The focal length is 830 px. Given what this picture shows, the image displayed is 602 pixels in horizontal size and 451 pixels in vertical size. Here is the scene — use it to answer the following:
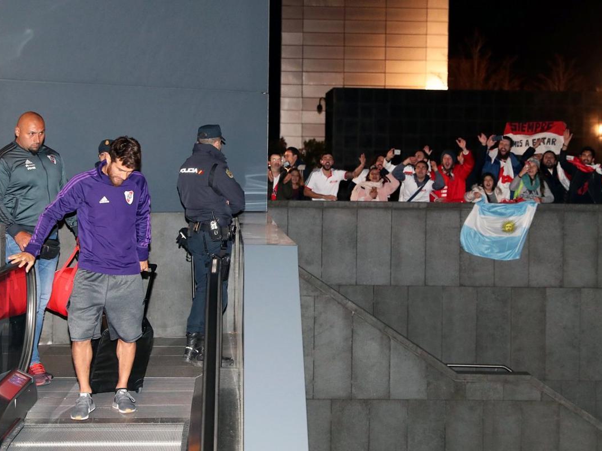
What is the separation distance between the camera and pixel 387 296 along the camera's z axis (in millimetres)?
12020

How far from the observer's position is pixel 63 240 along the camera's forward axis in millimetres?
8455

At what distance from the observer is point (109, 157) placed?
558 cm

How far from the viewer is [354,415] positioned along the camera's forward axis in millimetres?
10279

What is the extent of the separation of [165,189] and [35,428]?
3791mm

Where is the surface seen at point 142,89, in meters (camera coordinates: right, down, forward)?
(-1.65, -1.42, 8.70)

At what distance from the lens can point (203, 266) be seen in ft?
24.1

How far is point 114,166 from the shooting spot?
5513 millimetres

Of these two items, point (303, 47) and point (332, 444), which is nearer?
point (332, 444)

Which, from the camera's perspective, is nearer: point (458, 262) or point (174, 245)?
point (174, 245)

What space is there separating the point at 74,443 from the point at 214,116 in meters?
4.52

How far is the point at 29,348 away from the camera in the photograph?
5876 mm

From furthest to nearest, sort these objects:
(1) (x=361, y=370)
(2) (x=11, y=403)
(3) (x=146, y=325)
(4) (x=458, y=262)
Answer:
1. (4) (x=458, y=262)
2. (1) (x=361, y=370)
3. (3) (x=146, y=325)
4. (2) (x=11, y=403)

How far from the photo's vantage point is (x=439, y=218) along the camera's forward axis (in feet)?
39.3

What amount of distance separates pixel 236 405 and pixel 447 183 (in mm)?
7874

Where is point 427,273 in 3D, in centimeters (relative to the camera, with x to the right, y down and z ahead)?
(183, 70, 1200)

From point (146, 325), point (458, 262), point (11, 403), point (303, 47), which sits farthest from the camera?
point (303, 47)

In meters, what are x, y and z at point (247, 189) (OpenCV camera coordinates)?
(-0.58, -0.40, 9.08)

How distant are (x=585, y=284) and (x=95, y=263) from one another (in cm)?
849

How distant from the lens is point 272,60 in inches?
2209

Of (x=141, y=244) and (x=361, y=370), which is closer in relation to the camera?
(x=141, y=244)

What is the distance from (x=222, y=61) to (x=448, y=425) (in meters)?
5.14

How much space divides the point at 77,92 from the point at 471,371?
5.76 metres
